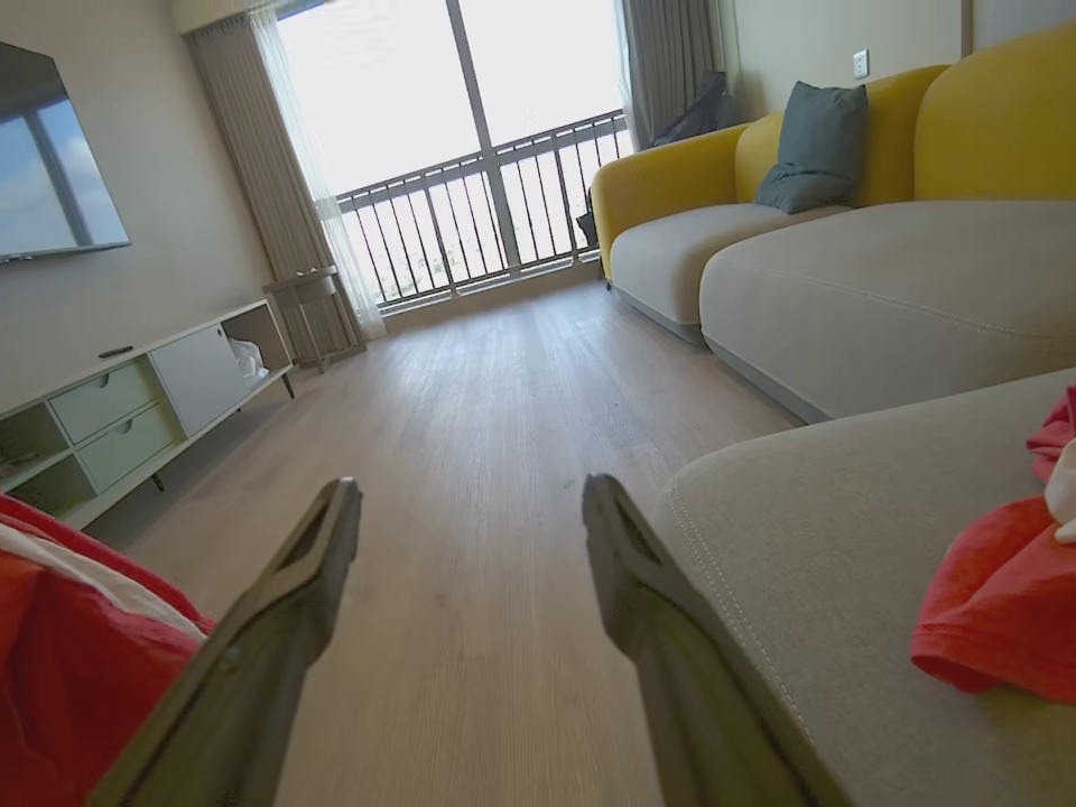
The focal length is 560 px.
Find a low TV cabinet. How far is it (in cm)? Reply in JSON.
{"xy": [120, 414], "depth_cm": 157.9}
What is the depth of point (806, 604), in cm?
31.1
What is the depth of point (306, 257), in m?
3.308
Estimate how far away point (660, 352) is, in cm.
178.9
